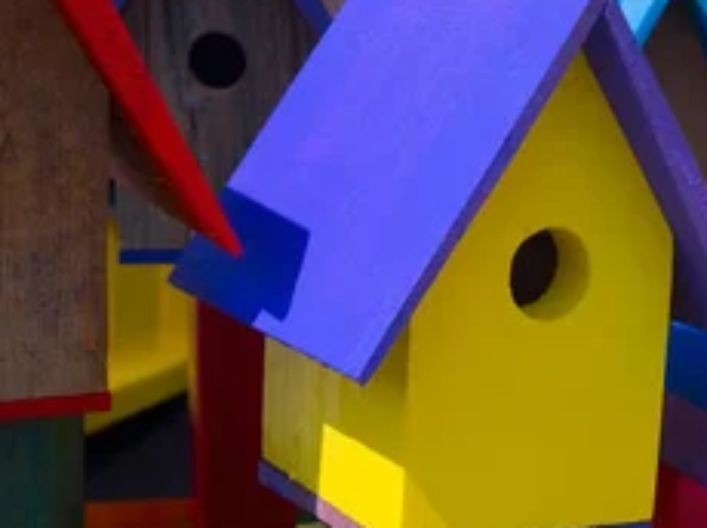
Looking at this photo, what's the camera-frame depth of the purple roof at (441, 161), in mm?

989 millimetres, roughly.

